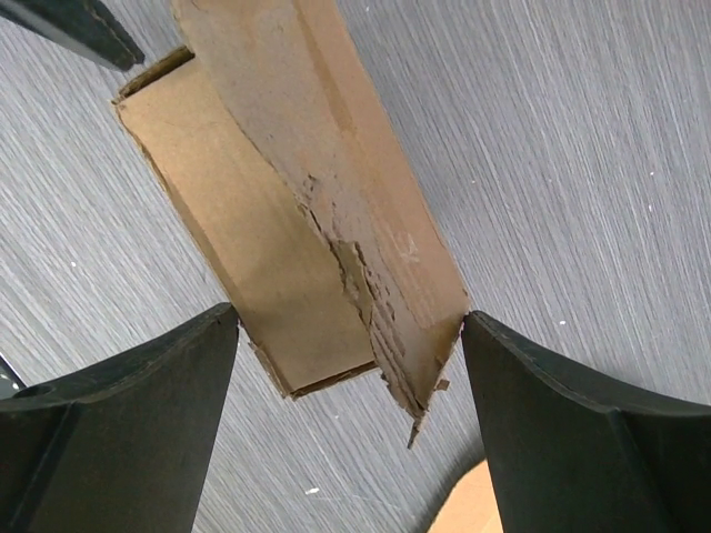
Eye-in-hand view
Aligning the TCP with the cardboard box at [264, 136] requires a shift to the left.
